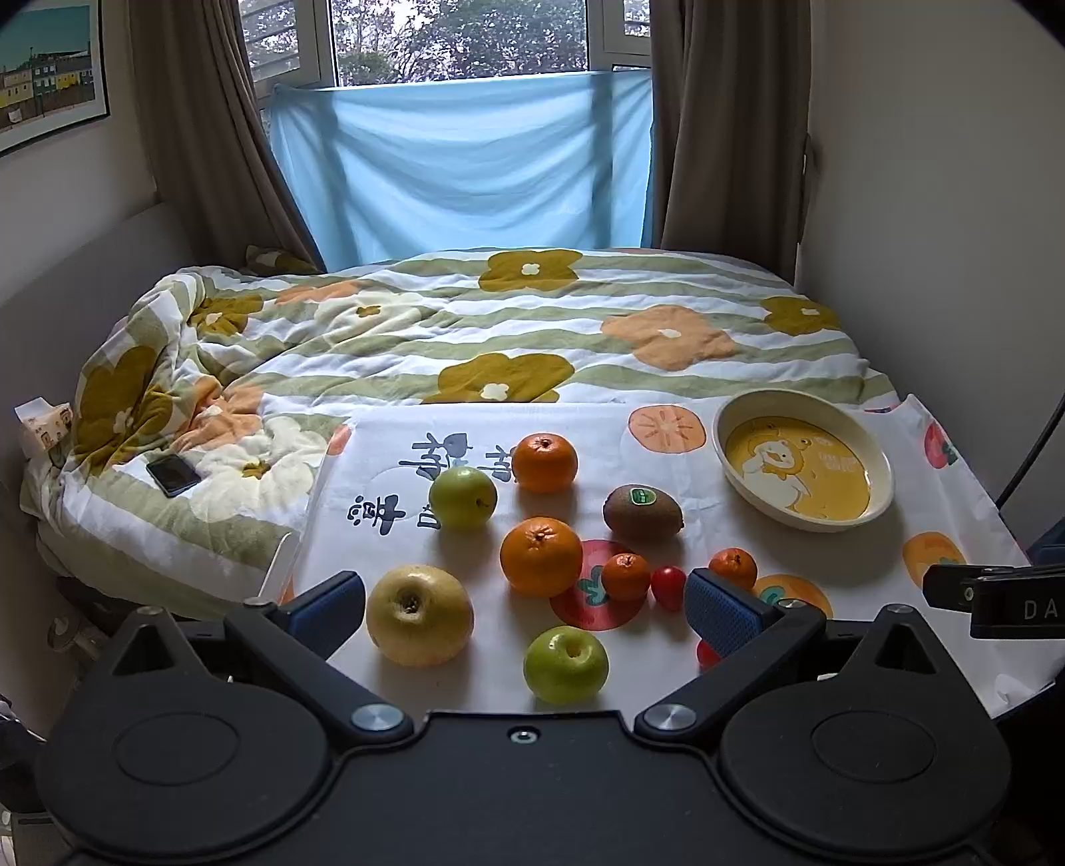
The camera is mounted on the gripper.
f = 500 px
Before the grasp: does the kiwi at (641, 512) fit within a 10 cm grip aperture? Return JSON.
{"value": true}
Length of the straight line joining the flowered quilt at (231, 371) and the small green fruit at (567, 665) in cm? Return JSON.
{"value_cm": 104.5}
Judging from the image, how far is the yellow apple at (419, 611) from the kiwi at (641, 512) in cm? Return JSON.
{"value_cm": 18.4}
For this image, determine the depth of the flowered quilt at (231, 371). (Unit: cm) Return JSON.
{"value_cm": 98.2}
